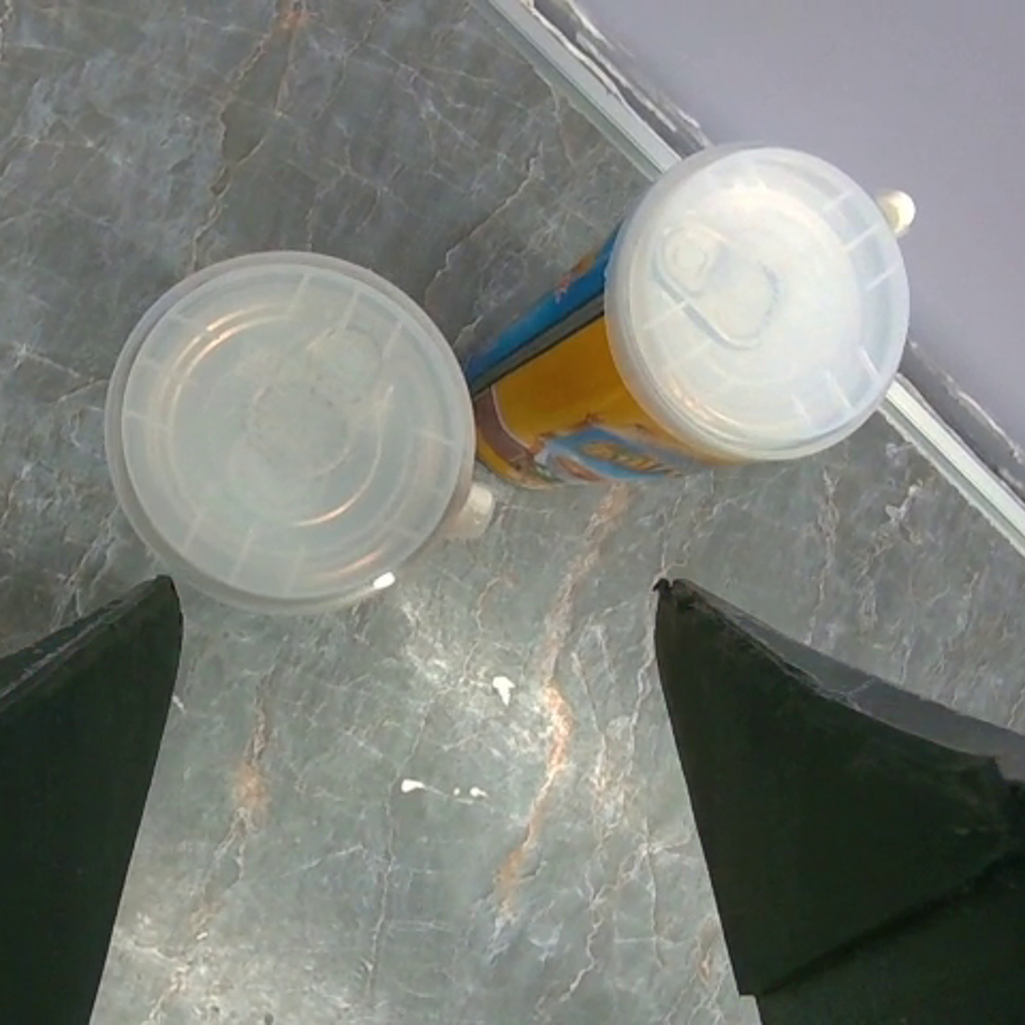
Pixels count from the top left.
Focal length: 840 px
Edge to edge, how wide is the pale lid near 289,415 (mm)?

Roughly 64 millimeters

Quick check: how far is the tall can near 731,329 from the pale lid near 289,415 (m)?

Roughly 0.091 meters

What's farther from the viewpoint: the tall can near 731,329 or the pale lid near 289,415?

The tall can

